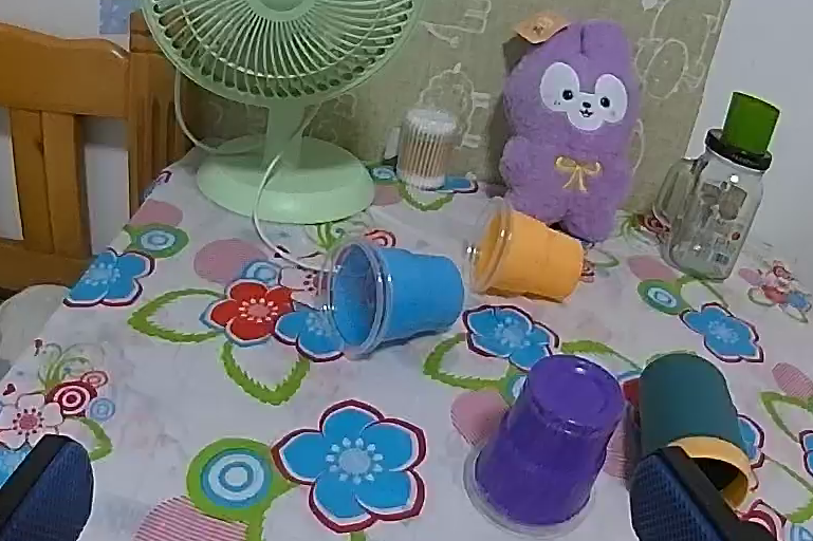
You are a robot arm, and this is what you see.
As for the purple plush toy and the orange plastic cup at 527,253, the farther away is the purple plush toy.
The width across the orange plastic cup at 527,253 works out to 6.2 centimetres.
Taking its longest dimension, the blue plastic cup at 394,298 measures about 9.8 centimetres.
Comparing the small cup at 550,446 and the blue plastic cup at 394,298, the more distant object is the blue plastic cup.
Between the pale green desk fan and the green lid, the more distant from the lens is the green lid.
The distance of the purple plush toy at 569,124 from the green lid at 752,125 is about 18.4 centimetres.
